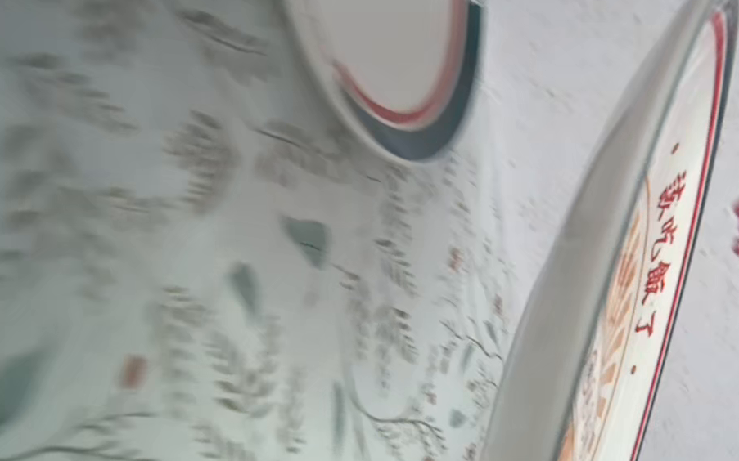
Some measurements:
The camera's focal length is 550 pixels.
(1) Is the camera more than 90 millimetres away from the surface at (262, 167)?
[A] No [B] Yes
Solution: B
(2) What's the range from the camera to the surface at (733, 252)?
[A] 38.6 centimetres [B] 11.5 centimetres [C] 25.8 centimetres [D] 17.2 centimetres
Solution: A
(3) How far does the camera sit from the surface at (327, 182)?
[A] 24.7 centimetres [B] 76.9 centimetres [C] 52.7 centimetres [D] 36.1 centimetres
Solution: A
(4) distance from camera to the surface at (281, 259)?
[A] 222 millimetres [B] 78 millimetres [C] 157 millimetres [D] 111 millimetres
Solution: A
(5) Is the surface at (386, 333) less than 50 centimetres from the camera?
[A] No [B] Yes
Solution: B
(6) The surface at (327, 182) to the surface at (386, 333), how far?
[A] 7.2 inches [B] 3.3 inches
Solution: B
